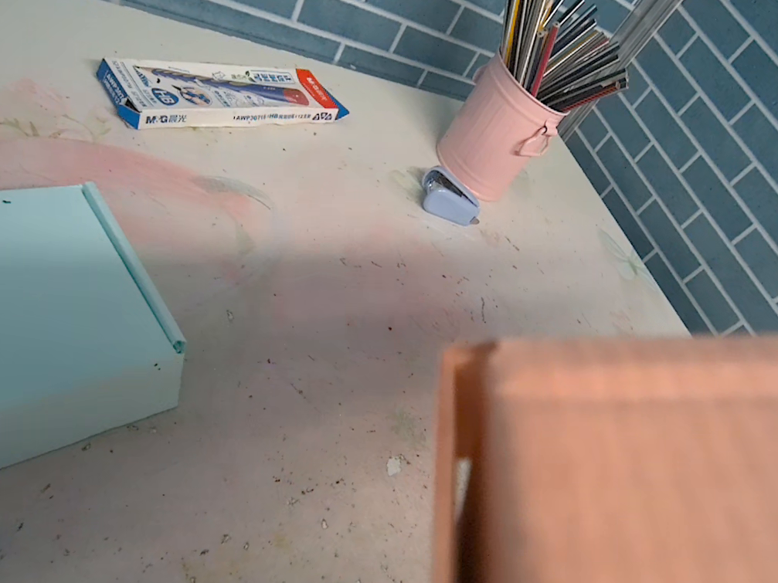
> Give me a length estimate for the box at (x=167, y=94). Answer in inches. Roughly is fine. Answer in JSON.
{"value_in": 7}
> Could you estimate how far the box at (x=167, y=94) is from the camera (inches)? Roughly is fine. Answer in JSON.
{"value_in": 15}
